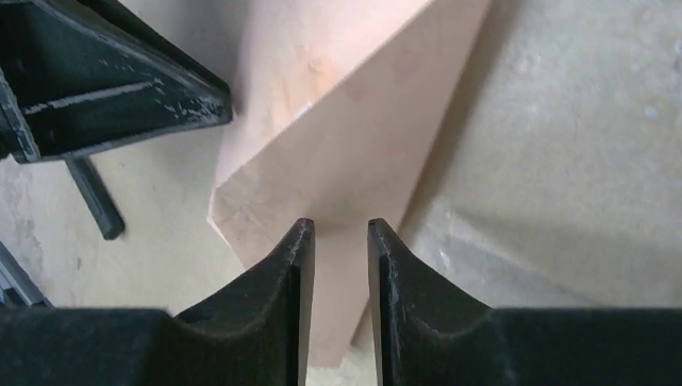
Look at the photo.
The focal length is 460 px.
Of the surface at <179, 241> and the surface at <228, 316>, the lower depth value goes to the surface at <228, 316>.
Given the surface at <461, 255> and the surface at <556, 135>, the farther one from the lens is the surface at <461, 255>.
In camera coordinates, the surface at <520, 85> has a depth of 14 centimetres.
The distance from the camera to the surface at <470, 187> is 15 centimetres.
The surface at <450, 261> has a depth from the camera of 16 centimetres.
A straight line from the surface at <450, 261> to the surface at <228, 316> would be 10 centimetres long.
